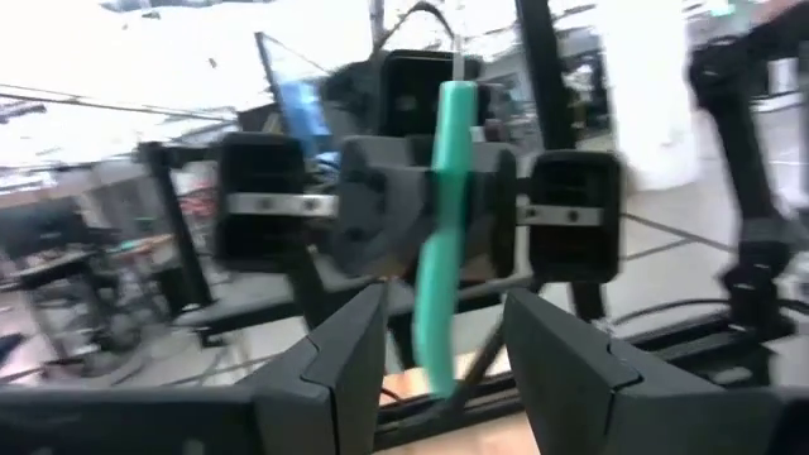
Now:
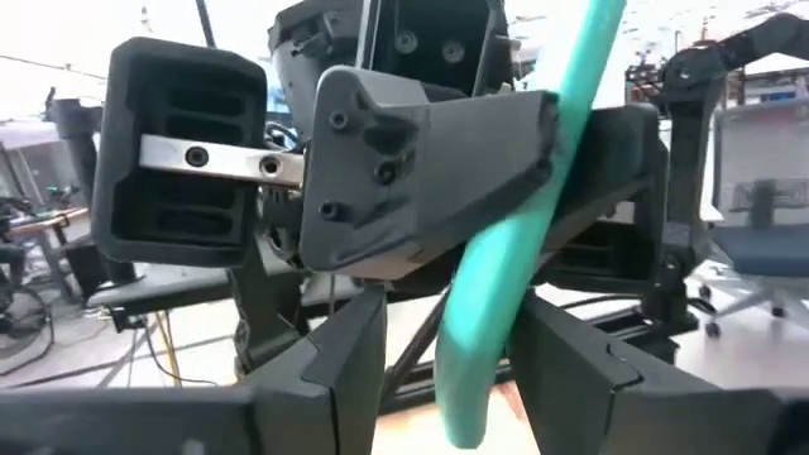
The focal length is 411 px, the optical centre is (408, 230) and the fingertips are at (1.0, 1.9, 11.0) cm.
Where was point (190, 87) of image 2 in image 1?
[259, 158]
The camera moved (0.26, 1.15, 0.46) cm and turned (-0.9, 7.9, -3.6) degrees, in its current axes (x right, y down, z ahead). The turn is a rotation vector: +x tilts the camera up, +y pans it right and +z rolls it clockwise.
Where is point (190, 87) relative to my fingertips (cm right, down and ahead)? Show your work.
Same point in image 1: (259, 158)
Lens distortion: small
With the camera's turn undone = (259, 158) rotated by (0.9, -7.9, 3.6) degrees = (196, 135)
Parallax in y = 135 - 87 = 48 px
Pixels from centre = 135 - 230 = -95 px
Depth = (focal length * move down - pixels from centre * move ahead) / parallax = (411 * 1.15 - (-95) * 0.46) / 48 = (472.65 - (-43.7)) / 48 = 516.35 / 48 = 10.8 cm
Right of the camera = (x - centre x) * depth / focal length = (190 - 408) * 10.8 / 411 = -5.7 cm
Down from the camera = (y - centre y) * depth / focal length = (87 - 230) * 10.8 / 411 = -3.8 cm
From the fingertips = (right, down, depth) - fingertips = (-5.7, -3.8, 10.8) - (1.0, 1.9, 11.0) = (-6.7, -5.7, -0.2) cm
If I closed now, would that point be between the fingertips? no
